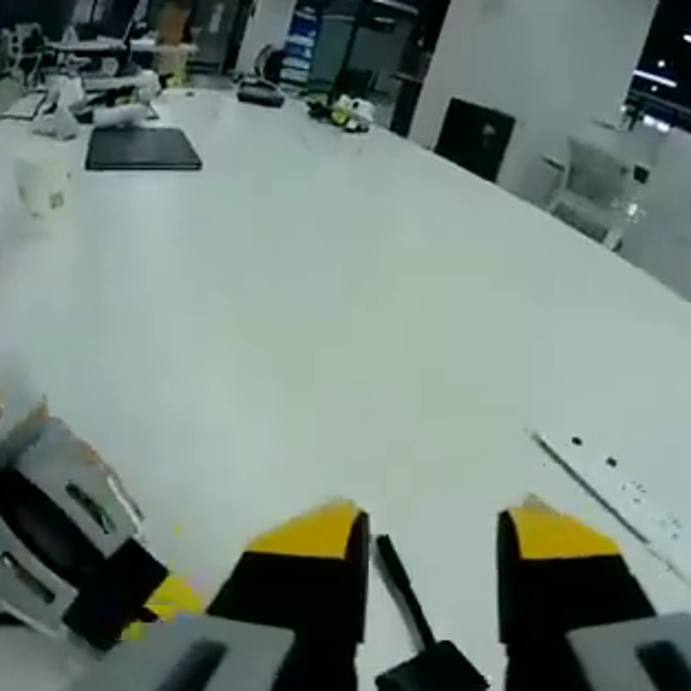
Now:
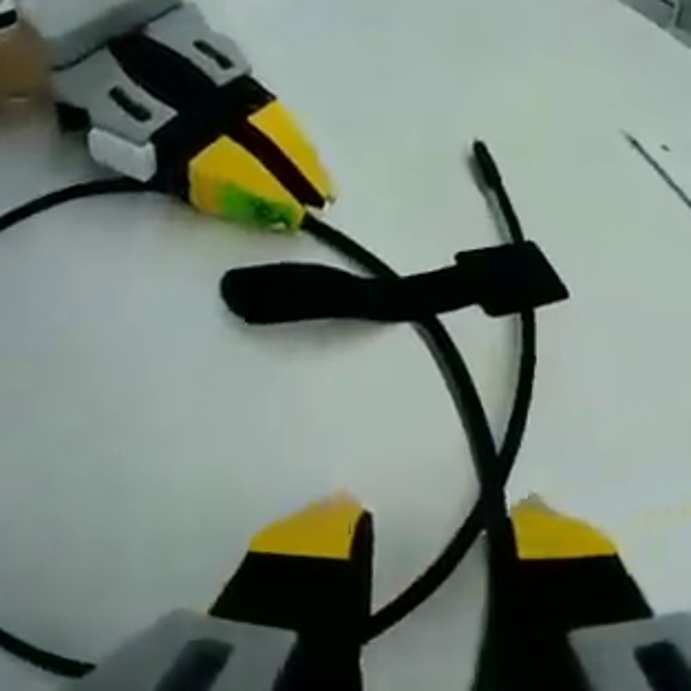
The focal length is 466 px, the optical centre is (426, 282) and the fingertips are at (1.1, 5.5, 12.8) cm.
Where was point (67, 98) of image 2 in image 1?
out of view
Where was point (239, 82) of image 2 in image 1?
[126, 552]
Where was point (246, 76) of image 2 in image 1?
[131, 540]
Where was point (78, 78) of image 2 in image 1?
out of view
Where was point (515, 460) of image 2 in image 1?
out of view
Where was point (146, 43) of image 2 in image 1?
[21, 482]
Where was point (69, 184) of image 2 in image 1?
out of view
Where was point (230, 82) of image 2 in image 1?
[117, 553]
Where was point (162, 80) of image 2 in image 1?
[50, 542]
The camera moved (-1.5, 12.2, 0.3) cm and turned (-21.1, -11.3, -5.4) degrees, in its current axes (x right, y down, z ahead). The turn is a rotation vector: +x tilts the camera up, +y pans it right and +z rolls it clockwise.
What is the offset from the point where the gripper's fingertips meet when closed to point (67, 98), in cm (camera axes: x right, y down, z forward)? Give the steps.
Same point in image 1: out of view, so can't triangulate
Depth ~ 13.9 cm
Right of the camera ~ -14.9 cm
Down from the camera ~ -7.7 cm
From the fingertips = (right, down, depth) - fingertips = (-14.9, -7.7, 13.9) - (1.1, 5.5, 12.8) = (-16.0, -13.2, 1.1) cm
If I closed now, would that point be between the fingertips? no
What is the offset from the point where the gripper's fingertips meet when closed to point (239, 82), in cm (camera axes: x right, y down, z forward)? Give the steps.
Same point in image 1: (126, 552)
Lens distortion: too large to triangulate
Depth ~ 17.8 cm
Right of the camera ~ -8.2 cm
Down from the camera ~ -8.7 cm
From the fingertips = (right, down, depth) - fingertips = (-8.2, -8.7, 17.8) - (1.1, 5.5, 12.8) = (-9.3, -14.2, 5.0) cm
If I closed now, would that point be between the fingertips? no
